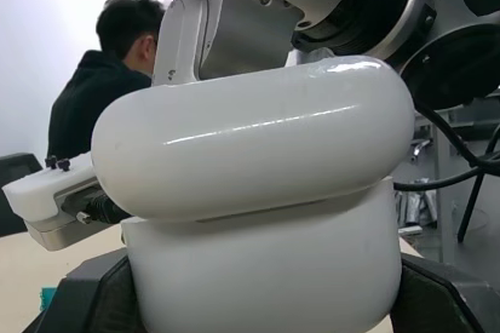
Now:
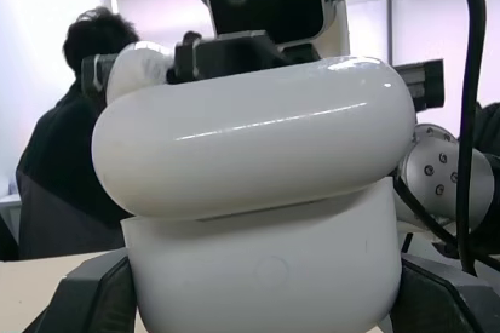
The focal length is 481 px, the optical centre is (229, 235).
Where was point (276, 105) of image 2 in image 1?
moved
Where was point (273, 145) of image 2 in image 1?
moved
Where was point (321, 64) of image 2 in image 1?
on the gripper
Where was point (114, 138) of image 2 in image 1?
on the gripper
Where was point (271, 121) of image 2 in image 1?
moved
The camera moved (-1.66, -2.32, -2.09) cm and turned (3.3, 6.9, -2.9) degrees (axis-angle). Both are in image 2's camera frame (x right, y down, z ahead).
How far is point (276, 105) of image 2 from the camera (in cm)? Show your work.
Match in image 1: it moved, so can't triangulate
Depth ≈ 7.7 cm
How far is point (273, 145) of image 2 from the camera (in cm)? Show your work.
Match in image 1: it moved, so can't triangulate
Depth ≈ 7.5 cm
